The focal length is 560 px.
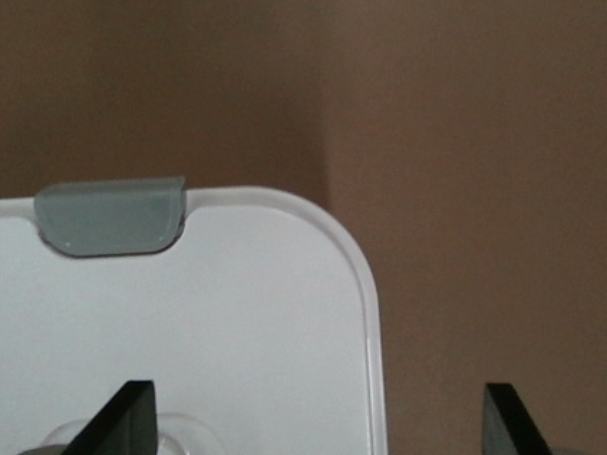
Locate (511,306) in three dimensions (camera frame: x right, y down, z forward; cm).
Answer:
(15.8, 6.0, 41.1)

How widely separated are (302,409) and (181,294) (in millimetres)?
76

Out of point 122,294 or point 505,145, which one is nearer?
point 122,294

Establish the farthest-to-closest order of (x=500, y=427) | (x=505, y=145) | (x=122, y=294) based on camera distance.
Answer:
(x=505, y=145)
(x=122, y=294)
(x=500, y=427)

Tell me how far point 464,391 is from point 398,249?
12.0 cm

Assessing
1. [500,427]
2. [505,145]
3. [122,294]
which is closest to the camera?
[500,427]

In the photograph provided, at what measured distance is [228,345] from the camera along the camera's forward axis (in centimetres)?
26.0

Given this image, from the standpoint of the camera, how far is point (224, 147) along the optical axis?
40.9cm

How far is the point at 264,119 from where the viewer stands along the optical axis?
407mm

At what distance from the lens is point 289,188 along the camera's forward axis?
1.344 ft

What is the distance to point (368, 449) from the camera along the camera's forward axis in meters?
0.262

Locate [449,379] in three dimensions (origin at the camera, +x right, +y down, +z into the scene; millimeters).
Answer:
(111, 115, 418)

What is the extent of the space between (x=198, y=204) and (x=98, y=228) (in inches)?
1.73

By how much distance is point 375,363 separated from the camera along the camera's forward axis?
0.261 metres

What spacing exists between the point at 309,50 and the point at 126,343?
0.801 feet

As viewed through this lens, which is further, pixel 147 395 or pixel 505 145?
pixel 505 145

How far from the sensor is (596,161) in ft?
1.317

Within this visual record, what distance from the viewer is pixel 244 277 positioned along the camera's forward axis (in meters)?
0.256

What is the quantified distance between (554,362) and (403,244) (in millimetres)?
148

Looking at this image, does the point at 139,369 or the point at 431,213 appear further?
the point at 431,213

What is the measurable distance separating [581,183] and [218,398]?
307mm

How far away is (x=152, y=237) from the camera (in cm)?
25.2

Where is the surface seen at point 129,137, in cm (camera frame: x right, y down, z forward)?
(-12.4, -6.5, 41.0)
